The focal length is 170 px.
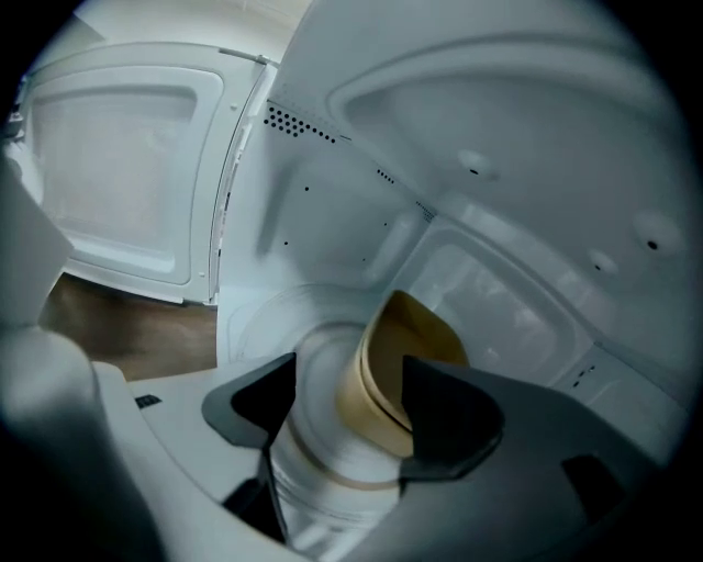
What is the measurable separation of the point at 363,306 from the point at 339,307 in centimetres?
4.3

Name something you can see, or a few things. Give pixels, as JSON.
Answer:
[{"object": "tan container", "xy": [413, 352]}]

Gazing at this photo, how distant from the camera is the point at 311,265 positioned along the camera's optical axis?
0.702 feet

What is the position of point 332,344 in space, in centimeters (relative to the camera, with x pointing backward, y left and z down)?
(-16.5, 2.0, 7.0)

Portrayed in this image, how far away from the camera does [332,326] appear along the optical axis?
0.611 feet

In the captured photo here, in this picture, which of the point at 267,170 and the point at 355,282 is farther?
the point at 355,282

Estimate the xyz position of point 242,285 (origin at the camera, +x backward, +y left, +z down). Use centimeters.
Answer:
(-16.1, 11.8, 0.9)

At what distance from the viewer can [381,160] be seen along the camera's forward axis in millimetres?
145

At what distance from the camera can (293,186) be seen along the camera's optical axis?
143 mm

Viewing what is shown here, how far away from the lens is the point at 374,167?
0.151 m

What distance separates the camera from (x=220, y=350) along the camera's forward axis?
10.5 cm

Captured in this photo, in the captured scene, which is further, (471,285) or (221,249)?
(471,285)

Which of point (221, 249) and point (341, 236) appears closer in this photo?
point (221, 249)

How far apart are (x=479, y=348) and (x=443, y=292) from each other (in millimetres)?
99

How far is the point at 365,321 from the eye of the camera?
0.220 metres

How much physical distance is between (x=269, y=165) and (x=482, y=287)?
281mm

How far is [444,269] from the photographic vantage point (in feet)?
0.805

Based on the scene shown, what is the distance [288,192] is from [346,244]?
10.4 cm
